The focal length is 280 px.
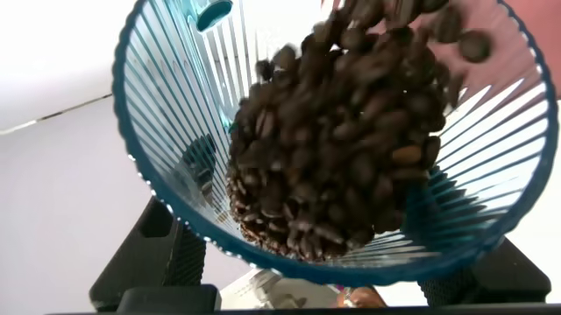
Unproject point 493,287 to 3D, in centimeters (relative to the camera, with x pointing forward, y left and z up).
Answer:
(6.6, -5.1, -3.1)

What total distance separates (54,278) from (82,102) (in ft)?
1.029

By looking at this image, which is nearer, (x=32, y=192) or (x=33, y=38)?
(x=33, y=38)

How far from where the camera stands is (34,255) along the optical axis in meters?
0.470

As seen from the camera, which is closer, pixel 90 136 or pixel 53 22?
pixel 53 22

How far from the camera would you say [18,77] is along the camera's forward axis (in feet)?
1.410

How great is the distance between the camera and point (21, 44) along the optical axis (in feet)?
1.269

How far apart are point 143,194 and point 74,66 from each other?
0.238 metres

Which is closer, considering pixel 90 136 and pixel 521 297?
pixel 521 297

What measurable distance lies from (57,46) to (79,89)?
10.1 cm

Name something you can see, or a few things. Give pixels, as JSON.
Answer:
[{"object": "solid", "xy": [342, 149]}, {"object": "pink bowl", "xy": [536, 13]}, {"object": "cup", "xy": [166, 131]}]

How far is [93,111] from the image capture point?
53.9 centimetres

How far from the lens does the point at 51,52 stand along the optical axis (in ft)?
1.365

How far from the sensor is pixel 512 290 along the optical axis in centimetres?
6.5

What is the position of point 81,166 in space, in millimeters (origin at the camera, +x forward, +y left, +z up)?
(516, 357, -19)

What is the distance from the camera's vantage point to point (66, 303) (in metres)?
0.465

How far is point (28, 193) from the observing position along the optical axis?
0.486 m

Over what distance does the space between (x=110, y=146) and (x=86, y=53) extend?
0.167 metres
